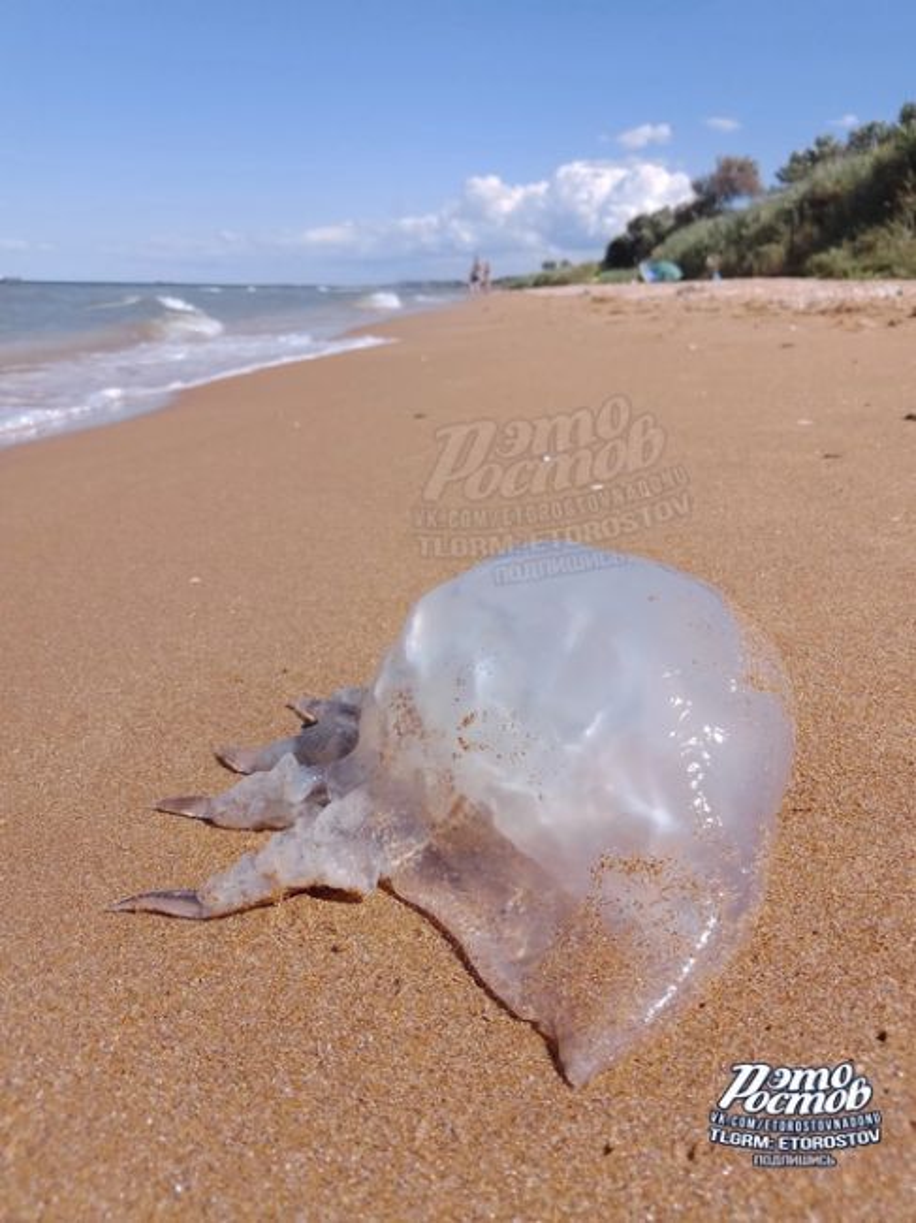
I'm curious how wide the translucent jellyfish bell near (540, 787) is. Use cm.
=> 27.1 centimetres
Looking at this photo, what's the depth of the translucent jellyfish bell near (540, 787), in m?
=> 0.695 metres
